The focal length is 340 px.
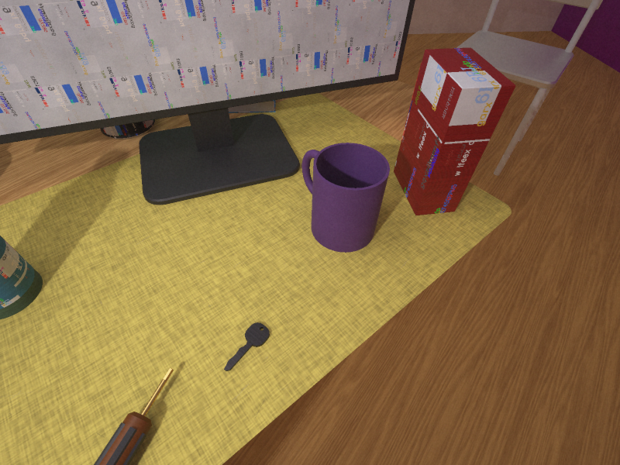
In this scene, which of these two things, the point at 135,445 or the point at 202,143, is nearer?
the point at 135,445

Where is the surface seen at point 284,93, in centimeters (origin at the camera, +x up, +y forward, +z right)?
(19.7, 48.0, -3.6)

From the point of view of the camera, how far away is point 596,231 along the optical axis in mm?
1424

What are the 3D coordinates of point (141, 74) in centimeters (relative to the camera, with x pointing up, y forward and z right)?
(18.7, 39.8, -19.9)

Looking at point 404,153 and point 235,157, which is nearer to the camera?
point 404,153

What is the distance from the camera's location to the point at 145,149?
0.509m

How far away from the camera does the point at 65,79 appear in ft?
1.232

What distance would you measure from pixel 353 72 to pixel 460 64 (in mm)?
183

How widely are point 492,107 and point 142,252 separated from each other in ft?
1.342

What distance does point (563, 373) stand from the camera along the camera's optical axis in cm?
103.2

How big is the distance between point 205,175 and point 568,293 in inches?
52.96

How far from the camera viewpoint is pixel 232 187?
46.5 centimetres

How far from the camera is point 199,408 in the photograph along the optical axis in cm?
28.7

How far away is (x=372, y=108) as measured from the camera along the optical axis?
62.6 centimetres

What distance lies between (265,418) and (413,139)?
0.350 meters

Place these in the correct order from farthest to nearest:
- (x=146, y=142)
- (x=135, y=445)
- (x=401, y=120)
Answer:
(x=401, y=120), (x=146, y=142), (x=135, y=445)

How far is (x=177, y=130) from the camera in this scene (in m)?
0.545
